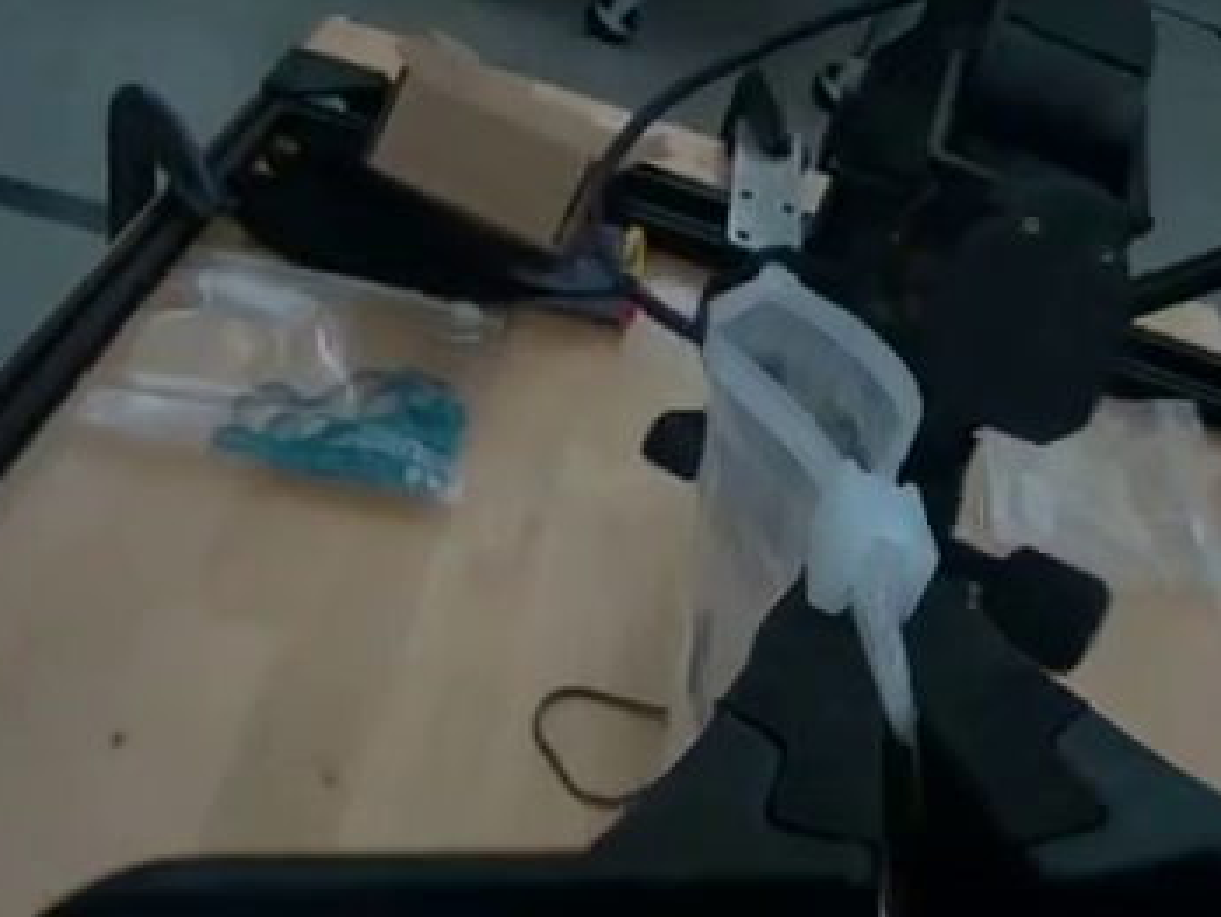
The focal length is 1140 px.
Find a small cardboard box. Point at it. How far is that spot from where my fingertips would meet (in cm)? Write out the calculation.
Where the fingertips would meet: pixel (871, 607), depth ≈ 11.0 cm
Small cardboard box: pixel (484, 141), depth ≈ 56.1 cm
Ahead = object depth - fingertip depth = 56.1 - 11.0 = 45.1 cm
Right of the fingertips ≈ -15.0 cm
Down from the fingertips ≈ -15.1 cm
Total distance = √(ahead² + right² + down²) = √(45.1² + (-15.0)² + (-15.1)²) = 49.9 cm
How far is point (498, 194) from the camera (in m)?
0.564
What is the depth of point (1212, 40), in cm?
455.9
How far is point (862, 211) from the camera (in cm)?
72.0
